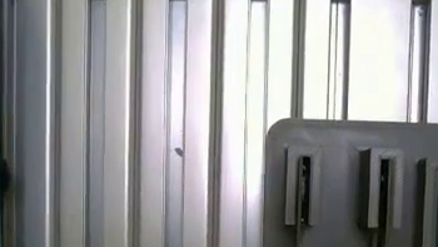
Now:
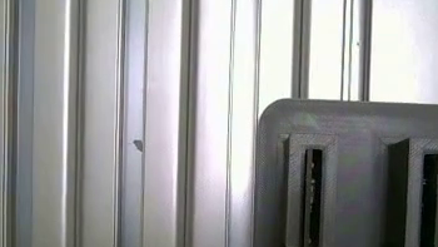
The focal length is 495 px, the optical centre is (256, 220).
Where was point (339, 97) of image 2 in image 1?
[325, 114]
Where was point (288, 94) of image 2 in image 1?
[288, 113]
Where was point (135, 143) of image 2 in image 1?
[176, 150]
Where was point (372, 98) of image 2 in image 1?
[349, 115]
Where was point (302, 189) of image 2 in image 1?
[296, 185]
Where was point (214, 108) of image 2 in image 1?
[234, 125]
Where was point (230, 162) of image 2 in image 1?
[246, 164]
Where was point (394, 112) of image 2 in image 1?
[363, 127]
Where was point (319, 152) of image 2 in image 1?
[308, 158]
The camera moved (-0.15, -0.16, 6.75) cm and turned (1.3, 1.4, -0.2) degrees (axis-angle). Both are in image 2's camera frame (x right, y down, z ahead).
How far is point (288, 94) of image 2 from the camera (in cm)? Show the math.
In image 1: (288, 113)
Lens distortion: small
With the camera's turn undone = (288, 113) rotated by (-1.3, -1.4, 0.2) degrees = (276, 125)
Shift in y = 125 - 94 = 31 px
Pixels from centre = 125 - 220 = -95 px
Depth = (focal length · move down - pixels from centre · move ahead) / shift = (495 · (-0.16) - (-95) · 6.75) / 31 = (-79.2 - (-641.25)) / 31 = 562.05 / 31 = 18.1 cm
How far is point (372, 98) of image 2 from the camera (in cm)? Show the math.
In image 1: (349, 115)
Lens distortion: small
With the camera's turn undone = (349, 115) rotated by (-1.3, -1.4, 0.2) degrees = (336, 127)
Shift in x = 336 - 372 = -36 px
Pixels from centre = 336 - 256 = 80 px
Depth = (focal length · move right - pixels from centre · move ahead) / shift = (495 · (-0.15) - 80 · 6.75) / (-36) = (-74.25 - 540) / (-36) = -614.25 / (-36) = 17.1 cm
